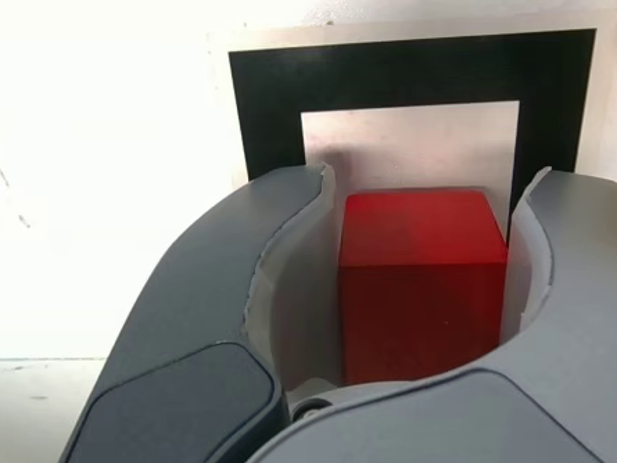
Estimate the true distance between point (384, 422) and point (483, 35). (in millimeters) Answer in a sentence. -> In the real scene, point (384, 422) and point (483, 35) are separated by 114 mm, point to point.
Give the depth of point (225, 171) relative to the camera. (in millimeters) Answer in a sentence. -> Measured from the camera, point (225, 171) is 165 mm away.
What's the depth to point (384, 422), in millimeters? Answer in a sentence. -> The camera is separated from point (384, 422) by 59 mm.
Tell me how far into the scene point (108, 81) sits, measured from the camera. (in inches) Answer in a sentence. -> Seen from the camera, point (108, 81) lies at a depth of 6.1 in.
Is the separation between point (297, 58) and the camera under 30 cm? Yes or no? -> Yes
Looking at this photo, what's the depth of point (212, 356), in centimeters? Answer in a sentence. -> From where the picture was taken, point (212, 356) is about 7.5 cm away.
